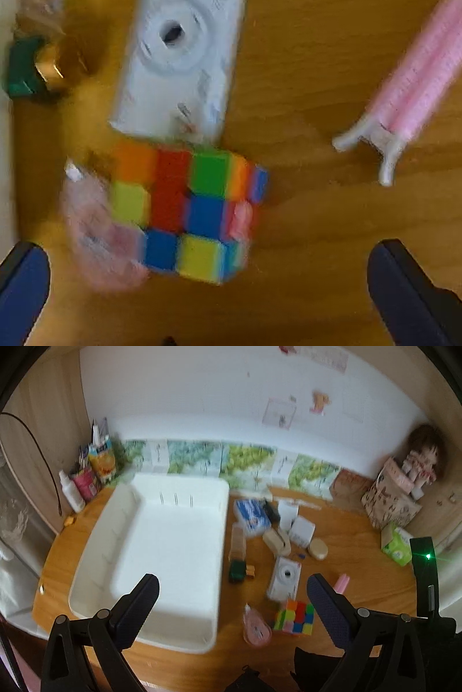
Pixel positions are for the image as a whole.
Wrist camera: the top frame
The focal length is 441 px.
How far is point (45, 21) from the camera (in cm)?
25.4
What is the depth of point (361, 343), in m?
0.20
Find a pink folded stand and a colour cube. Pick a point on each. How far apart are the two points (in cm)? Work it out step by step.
Pink folded stand: at (422, 68), depth: about 18.5 cm
Colour cube: at (184, 209), depth: about 18.1 cm
Gap in the image plane: about 12.4 cm
Depth gap = 18.5 - 18.1 = 0.4 cm
Distance = sqrt(gap in the image plane^2 + depth gap^2) = sqrt(12.4^2 + 0.4^2) = 12.4 cm
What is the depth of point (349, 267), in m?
0.20
